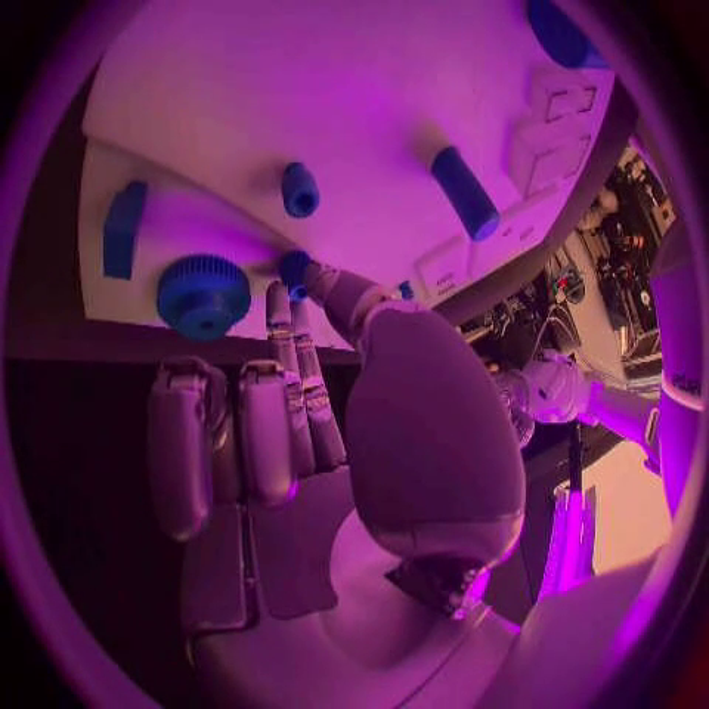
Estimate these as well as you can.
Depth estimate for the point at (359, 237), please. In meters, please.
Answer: 0.117 m from the camera.
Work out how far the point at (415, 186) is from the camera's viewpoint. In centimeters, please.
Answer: Around 8.7 cm.
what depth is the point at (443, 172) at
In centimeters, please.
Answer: I'd say 7.2 cm.
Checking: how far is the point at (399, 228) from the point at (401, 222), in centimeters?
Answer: approx 0.6 cm
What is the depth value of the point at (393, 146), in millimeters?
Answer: I'd say 64 mm.
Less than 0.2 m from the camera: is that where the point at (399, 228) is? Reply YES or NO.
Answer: YES
